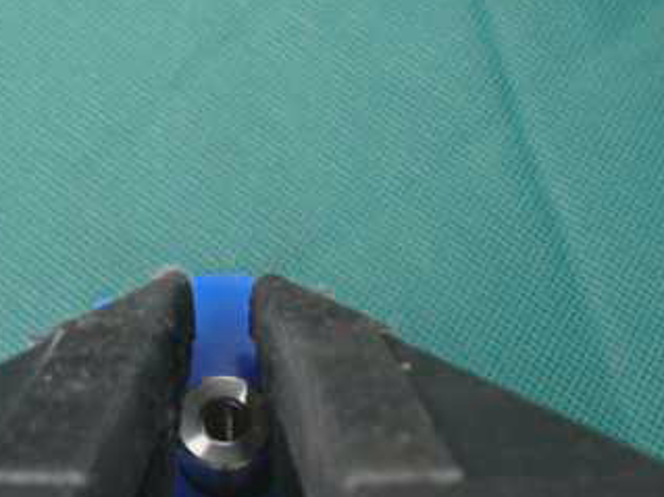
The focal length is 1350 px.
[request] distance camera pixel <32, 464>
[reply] Its depth is about 0.085m.
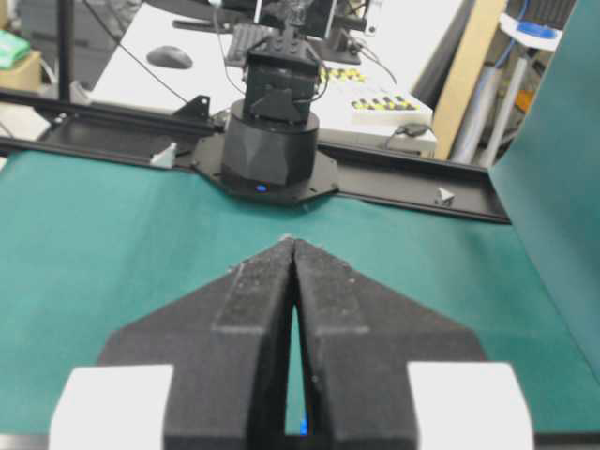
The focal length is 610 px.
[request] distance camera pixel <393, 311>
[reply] Its depth is about 0.091m.
